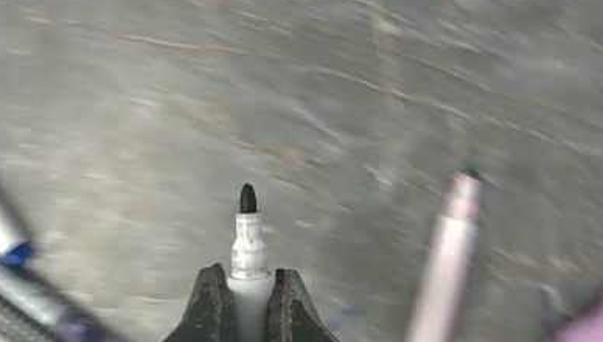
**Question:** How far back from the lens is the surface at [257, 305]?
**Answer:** About 116 mm

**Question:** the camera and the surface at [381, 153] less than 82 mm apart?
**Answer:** No

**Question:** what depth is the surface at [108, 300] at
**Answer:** About 205 mm

